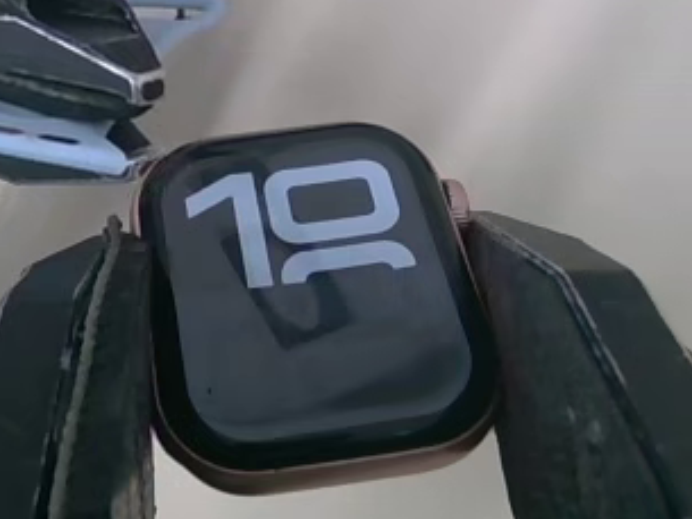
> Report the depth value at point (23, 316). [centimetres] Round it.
8
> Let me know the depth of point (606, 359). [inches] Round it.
3
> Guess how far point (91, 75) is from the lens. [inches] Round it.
4
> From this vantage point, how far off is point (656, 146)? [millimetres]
166
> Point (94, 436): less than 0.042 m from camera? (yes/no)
No.
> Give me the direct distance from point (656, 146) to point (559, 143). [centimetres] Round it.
2
